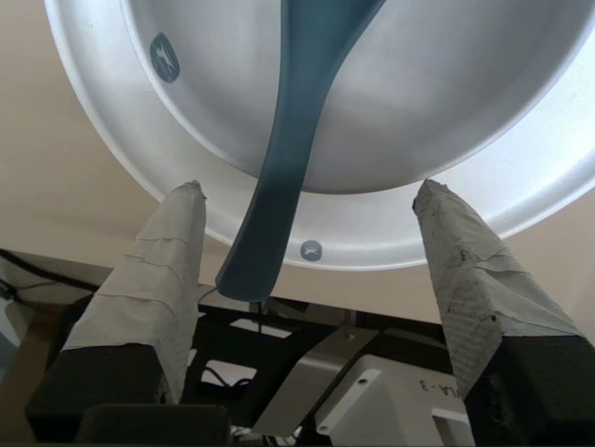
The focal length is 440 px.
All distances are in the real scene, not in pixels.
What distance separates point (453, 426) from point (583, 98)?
39.6 cm

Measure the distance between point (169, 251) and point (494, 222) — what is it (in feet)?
0.60

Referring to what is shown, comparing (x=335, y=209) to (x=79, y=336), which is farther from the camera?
(x=335, y=209)

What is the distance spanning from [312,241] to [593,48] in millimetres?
150

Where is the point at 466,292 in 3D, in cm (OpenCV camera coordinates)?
(4.0, 1.7, 10.8)

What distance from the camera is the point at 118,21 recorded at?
163mm

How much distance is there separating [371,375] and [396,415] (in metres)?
0.05

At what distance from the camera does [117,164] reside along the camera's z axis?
0.701 ft

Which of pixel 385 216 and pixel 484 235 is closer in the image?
pixel 484 235

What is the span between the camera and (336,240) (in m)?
0.24

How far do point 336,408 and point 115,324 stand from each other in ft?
1.49

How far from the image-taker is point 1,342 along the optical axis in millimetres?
1645

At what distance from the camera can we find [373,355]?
498 millimetres

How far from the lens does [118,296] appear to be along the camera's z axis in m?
0.09

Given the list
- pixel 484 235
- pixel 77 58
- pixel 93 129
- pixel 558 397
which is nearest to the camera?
pixel 558 397

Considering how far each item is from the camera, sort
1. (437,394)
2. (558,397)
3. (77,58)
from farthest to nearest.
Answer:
(437,394) → (77,58) → (558,397)

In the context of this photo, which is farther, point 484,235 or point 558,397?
point 484,235

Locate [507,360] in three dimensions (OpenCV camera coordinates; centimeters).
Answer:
(4.0, 2.6, 8.7)

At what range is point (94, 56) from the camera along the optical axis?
0.17 metres

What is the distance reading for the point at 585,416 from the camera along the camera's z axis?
73mm

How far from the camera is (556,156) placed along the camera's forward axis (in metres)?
0.21

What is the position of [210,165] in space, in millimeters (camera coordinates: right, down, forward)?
(-42, -28, 208)

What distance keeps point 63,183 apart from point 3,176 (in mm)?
30
